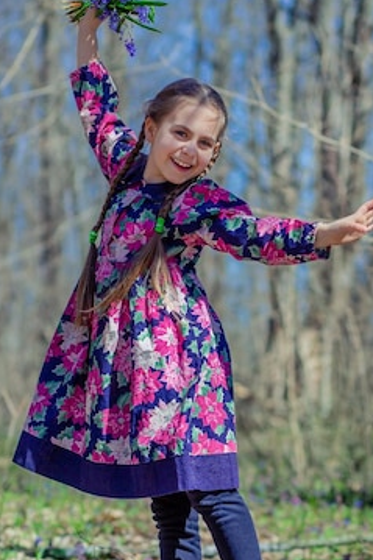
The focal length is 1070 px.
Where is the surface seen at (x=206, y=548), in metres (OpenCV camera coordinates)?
(0.10, 1.32, 5.17)

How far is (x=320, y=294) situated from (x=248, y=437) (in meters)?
1.34

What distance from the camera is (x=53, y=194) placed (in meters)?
16.5

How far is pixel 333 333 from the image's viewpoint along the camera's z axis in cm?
750

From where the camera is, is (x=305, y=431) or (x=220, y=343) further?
(x=305, y=431)

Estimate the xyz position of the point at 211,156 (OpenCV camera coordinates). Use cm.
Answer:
(8, -38, 333)

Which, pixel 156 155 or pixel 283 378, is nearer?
pixel 156 155

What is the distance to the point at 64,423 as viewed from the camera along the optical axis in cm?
329

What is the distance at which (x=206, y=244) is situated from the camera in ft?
10.5

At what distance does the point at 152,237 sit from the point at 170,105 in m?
0.41

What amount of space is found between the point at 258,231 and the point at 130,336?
1.65 feet

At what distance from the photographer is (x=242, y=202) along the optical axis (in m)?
3.18

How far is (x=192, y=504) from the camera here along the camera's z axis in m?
3.13

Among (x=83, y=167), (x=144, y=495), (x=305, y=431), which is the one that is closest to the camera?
(x=144, y=495)

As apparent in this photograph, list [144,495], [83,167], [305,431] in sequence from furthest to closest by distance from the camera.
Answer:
[83,167] > [305,431] > [144,495]

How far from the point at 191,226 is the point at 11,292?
15.6m

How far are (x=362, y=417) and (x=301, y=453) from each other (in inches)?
28.3

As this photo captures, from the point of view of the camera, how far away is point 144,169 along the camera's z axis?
3.44 m

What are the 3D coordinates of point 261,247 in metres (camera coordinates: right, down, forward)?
(0.21, -0.09, 3.04)

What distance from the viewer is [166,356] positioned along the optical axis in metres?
3.14

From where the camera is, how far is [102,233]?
3.42 meters

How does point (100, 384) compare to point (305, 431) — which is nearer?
point (100, 384)

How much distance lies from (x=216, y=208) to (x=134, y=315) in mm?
398
